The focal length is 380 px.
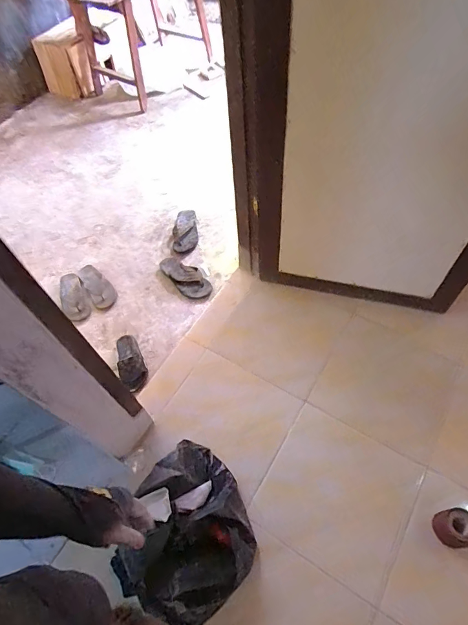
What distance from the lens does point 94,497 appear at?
0.529 metres

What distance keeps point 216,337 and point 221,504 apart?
602 millimetres

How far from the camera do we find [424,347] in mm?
1305

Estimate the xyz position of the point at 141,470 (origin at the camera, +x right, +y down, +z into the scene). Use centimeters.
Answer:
(-29.3, 50.0, 121.2)

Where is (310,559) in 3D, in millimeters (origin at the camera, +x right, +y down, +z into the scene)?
(208, 671, 1037)

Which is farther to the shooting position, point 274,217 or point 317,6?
point 274,217

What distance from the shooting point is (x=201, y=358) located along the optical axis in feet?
4.627

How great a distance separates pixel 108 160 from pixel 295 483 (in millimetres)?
1866

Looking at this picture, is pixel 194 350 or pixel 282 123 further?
pixel 194 350

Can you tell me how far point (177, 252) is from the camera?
1709 mm

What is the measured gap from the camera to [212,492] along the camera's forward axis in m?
1.105

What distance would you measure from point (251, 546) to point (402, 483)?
0.469m

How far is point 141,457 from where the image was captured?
48.20 inches

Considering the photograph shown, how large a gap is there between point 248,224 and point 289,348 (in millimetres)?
491

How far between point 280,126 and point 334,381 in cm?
83.7

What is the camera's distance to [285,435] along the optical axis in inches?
48.37

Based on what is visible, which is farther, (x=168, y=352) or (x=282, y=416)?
(x=168, y=352)

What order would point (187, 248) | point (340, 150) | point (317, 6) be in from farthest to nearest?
1. point (187, 248)
2. point (340, 150)
3. point (317, 6)

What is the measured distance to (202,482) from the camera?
1120 mm

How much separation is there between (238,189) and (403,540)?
1.172m

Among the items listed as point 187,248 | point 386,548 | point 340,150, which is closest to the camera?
point 386,548

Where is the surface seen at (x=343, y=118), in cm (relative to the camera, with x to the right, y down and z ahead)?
(30.5, -53.9, 106.2)

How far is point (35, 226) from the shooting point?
1924 mm
